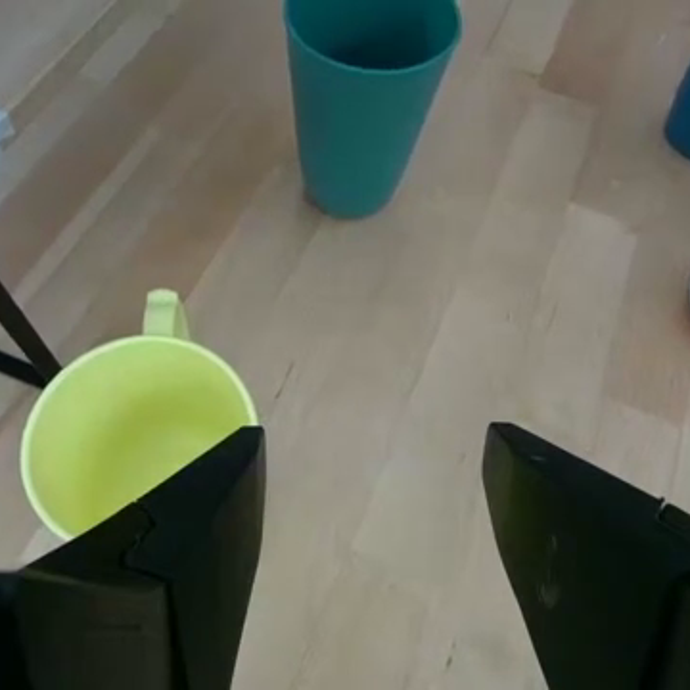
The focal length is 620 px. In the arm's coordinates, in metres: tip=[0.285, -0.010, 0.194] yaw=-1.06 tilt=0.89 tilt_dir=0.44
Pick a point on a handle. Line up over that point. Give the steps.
Handle: pixel (167, 324)
Spot straight below the gripper: (293, 619)
Gap right in the image ≈ -0.060 m
Gap up in the image ≈ 0.106 m
Image right, in the arm's axes = (cos(yaw), sin(yaw)) = (cos(-1.06), sin(-1.06)) = (0.489, -0.872)
Image up, in the arm's axes = (-sin(yaw), cos(yaw)) = (0.872, 0.489)
Move = gap right × image right + gap up × image up = -0.060 × (0.489, -0.872) + 0.106 × (0.872, 0.489) = (0.063, 0.104) m
Goal = tip + move = (0.285, -0.010) + (0.063, 0.104) = (0.348, 0.094) m
Distance to move = √(0.063² + 0.104²) = 0.122 m
Lined up before moving (within 0.02 m)? 0.122 ≥ 0.02, so no
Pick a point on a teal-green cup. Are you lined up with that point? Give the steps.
Teal-green cup: pixel (370, 46)
Spot straight below the gripper: (293, 619)
Gap right in the image ≈ 0.035 m
Gap up in the image ≈ 0.286 m
Image right, in the arm's axes = (cos(yaw), sin(yaw)) = (cos(-1.06), sin(-1.06)) = (0.489, -0.872)
Image up, in the arm's axes = (-sin(yaw), cos(yaw)) = (0.872, 0.489)
Move = gap right × image right + gap up × image up = 0.035 × (0.489, -0.872) + 0.286 × (0.872, 0.489) = (0.267, 0.109) m
Goal = tip + move = (0.285, -0.010) + (0.267, 0.109) = (0.552, 0.099) m
Distance to move = √(0.267² + 0.109²) = 0.288 m
Lined up (within 0.02 m)? 0.288 ≥ 0.02, so no
